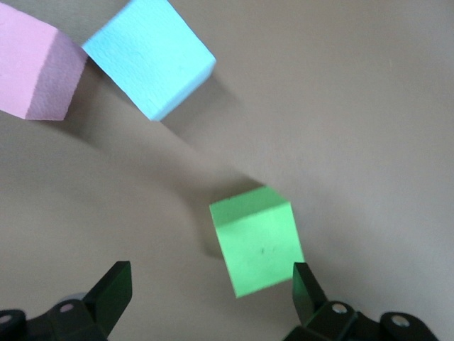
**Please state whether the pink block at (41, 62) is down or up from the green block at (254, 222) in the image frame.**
Up.

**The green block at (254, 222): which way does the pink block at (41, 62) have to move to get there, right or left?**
Right.

